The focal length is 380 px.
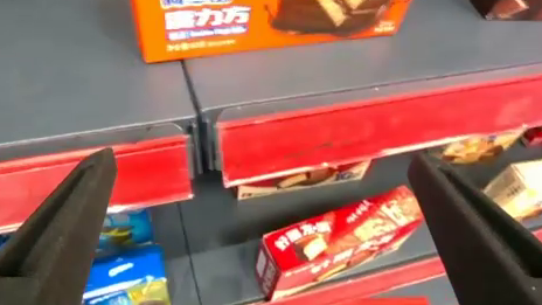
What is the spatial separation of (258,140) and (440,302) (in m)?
0.580

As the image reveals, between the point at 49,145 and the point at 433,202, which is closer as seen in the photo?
the point at 433,202

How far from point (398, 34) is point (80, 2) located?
0.737 ft

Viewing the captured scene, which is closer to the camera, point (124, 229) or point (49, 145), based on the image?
point (49, 145)

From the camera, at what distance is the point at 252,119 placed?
0.708 feet

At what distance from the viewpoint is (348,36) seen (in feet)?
0.874

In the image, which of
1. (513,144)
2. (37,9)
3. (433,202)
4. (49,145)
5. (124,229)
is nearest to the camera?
(433,202)

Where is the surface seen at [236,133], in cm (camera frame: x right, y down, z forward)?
(-2.0, -1.0, 21.5)

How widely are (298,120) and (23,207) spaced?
159 millimetres

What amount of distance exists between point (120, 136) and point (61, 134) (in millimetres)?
30

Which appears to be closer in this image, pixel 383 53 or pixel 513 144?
pixel 383 53

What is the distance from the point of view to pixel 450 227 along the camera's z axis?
104mm

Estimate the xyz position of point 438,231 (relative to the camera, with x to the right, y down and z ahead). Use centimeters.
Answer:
(4.7, 2.3, 11.0)

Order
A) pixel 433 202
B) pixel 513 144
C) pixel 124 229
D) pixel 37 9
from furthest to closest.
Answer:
pixel 513 144 > pixel 124 229 > pixel 37 9 > pixel 433 202

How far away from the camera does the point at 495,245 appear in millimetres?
88

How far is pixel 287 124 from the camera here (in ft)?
0.733

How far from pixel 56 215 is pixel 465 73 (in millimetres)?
258

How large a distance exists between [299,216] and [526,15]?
0.420 metres

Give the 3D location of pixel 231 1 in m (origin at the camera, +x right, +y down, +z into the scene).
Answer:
(-0.023, -0.085, 0.218)

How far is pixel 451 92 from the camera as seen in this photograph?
252mm

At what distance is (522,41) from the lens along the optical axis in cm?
29.1

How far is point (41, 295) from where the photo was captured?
68 mm

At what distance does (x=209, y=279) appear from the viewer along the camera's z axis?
559 millimetres
